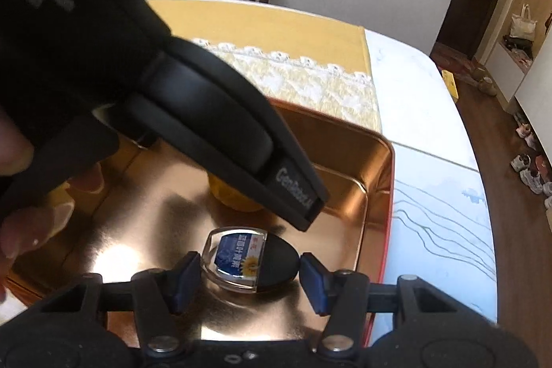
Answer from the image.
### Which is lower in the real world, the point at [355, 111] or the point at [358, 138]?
the point at [355, 111]

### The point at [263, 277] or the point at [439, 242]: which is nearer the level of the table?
the point at [439, 242]

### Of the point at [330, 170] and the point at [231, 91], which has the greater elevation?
the point at [231, 91]

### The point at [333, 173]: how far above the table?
1.7 cm

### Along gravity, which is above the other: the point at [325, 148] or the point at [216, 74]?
the point at [216, 74]

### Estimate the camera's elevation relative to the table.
18.6 cm

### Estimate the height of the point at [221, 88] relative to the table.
14.2 cm

